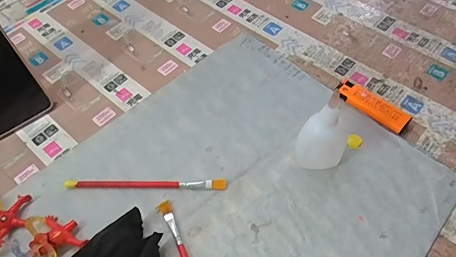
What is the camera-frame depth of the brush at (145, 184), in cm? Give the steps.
Edges: (63, 184), (228, 184)
Physical span across the view ≈ 15.8 cm
Span in pixels = 228 - 63 = 165 px
Focal length ≈ 370 px
Distance from the camera = focal length · physical span / span in pixels = 370 · 15.8 / 165 = 35.4 cm
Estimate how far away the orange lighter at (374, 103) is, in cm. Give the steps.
Edges: (339, 85), (406, 126)
Physical span across the view ≈ 8.4 cm
Span in pixels = √((406 - 339)² + (126 - 85)²) = 79 px
Distance from the camera = focal length · physical span / span in pixels = 370 · 8.4 / 79 = 39.3 cm
